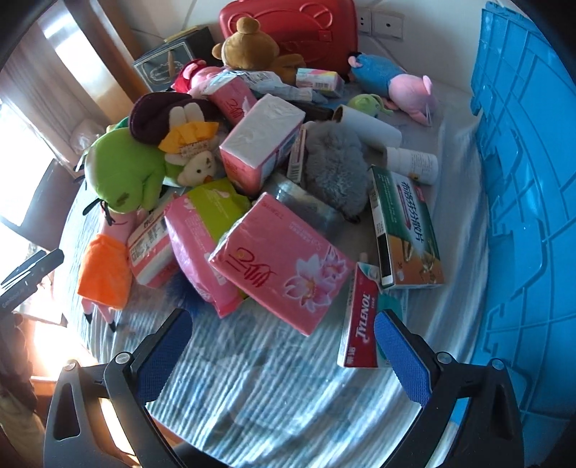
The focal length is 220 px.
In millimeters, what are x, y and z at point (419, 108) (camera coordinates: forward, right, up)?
(274, 234, 235)

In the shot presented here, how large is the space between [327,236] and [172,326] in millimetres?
185

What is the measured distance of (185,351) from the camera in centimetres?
24.2

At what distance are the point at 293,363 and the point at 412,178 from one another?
0.270m

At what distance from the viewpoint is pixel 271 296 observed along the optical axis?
0.588 feet

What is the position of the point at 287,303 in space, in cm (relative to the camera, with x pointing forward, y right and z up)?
(18.2, 0.3, -4.9)

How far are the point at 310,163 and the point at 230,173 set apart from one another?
0.093 m

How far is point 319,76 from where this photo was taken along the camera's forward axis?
0.951 feet

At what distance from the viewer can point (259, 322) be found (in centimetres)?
24.1

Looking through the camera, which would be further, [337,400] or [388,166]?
[388,166]

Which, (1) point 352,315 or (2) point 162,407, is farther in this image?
(2) point 162,407

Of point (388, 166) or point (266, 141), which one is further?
point (388, 166)

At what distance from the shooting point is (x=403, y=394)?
6.90 inches

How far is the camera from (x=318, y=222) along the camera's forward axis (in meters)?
0.229

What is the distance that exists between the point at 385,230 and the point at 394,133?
0.521 ft

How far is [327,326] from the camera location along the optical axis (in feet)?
0.743

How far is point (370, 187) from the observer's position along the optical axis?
8.92 inches
